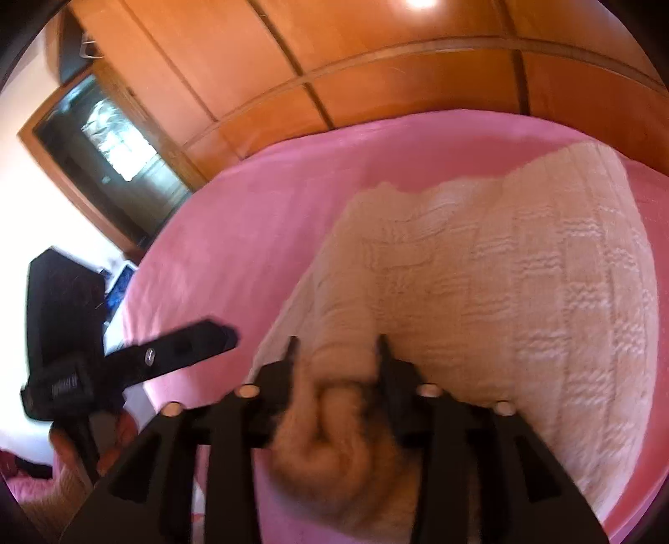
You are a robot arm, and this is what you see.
[request] Range to the surface at column 456, row 165, in m?
[reply] 0.258m.
[request] Range to the surface at column 256, row 73, in m?
[reply] 0.413m.
[request] Range to the surface at column 489, row 201, in m?
[reply] 0.146m.
[request] Range to the surface at column 197, row 220, in m?
[reply] 0.511m.
[request] Range to the surface at column 295, row 279, in m?
[reply] 0.264m.
[request] Range to the surface at column 230, row 232, in m?
[reply] 0.398m.
[request] I'd like the distance from the camera to the surface at column 200, row 400. In m, please.
[reply] 0.223m.
[request] Distance from the surface at column 256, row 73 to the surface at column 489, row 201, in m?
[reply] 0.553m.
